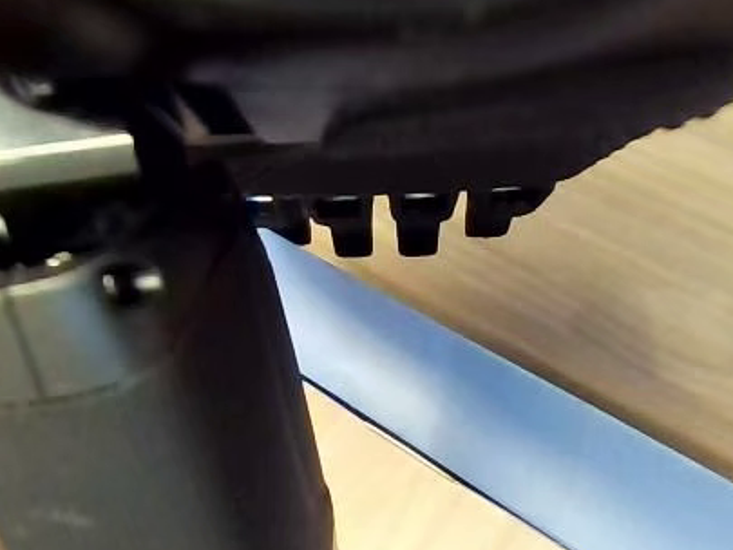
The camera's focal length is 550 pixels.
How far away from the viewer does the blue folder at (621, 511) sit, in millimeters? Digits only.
117
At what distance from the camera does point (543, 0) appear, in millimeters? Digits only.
49
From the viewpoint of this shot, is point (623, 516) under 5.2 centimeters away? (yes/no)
no
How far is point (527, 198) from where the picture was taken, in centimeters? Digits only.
10.7
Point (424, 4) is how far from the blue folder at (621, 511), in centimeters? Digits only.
11.5
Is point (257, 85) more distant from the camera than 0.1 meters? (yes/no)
no
